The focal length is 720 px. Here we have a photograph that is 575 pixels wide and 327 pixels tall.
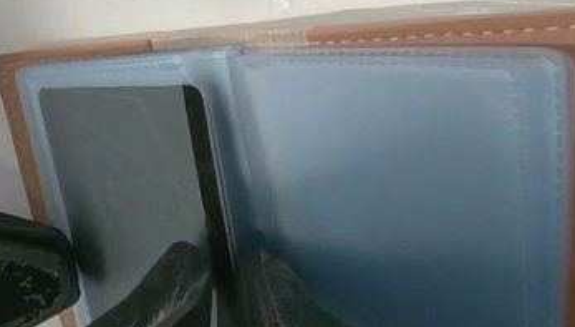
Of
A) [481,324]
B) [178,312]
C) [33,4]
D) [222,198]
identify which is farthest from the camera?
[33,4]

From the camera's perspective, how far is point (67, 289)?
176 millimetres

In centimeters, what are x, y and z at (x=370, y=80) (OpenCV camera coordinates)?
(1.3, -1.4, 11.9)

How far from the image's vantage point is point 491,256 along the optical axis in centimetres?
11.4

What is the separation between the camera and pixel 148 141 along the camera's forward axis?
153 millimetres

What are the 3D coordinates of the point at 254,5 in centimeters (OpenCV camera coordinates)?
(-0.7, -3.0, 13.7)

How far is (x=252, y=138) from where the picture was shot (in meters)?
0.14

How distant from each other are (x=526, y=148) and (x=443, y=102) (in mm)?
14

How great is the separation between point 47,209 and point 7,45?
46 mm

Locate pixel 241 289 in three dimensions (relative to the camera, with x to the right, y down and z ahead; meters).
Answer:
(-0.009, 0.025, 0.139)

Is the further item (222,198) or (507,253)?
(222,198)

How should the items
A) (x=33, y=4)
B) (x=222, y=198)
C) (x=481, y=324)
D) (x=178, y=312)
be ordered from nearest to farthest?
(x=178, y=312) < (x=481, y=324) < (x=222, y=198) < (x=33, y=4)

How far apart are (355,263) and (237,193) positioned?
2.8cm

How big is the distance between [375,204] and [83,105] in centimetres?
7.7

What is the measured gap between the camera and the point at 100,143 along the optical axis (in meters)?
0.16

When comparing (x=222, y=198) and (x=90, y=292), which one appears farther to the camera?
(x=90, y=292)

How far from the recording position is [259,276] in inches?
4.66

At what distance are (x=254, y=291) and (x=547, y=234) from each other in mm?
45

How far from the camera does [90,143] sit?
0.545 feet

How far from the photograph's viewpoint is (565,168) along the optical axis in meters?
0.10

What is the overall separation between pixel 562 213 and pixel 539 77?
20 millimetres

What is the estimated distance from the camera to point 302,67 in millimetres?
126

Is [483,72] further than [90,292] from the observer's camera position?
No
